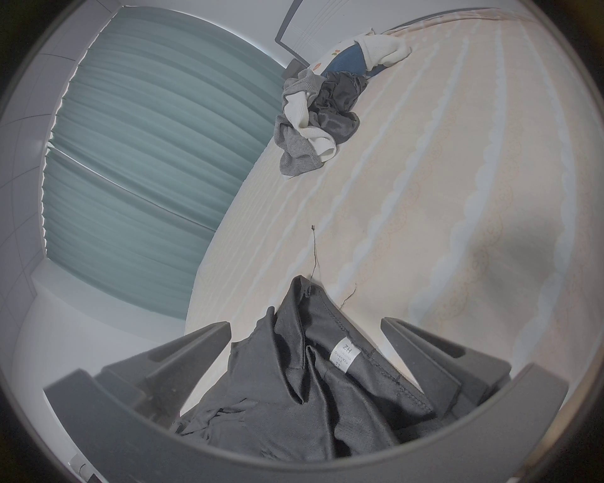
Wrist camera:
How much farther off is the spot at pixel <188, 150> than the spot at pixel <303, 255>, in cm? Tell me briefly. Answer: Something like 90.9 centimetres.
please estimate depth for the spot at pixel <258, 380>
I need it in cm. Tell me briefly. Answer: 16.3 centimetres from the camera.
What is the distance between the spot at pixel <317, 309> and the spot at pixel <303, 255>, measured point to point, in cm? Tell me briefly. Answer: Roughly 8.7 centimetres.
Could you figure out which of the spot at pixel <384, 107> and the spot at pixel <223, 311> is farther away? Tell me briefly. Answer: The spot at pixel <223, 311> is deeper.
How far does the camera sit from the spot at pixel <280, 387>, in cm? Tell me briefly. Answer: 13.6 centimetres, roughly.
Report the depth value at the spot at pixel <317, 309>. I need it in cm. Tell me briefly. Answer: The depth is 15.6 centimetres.
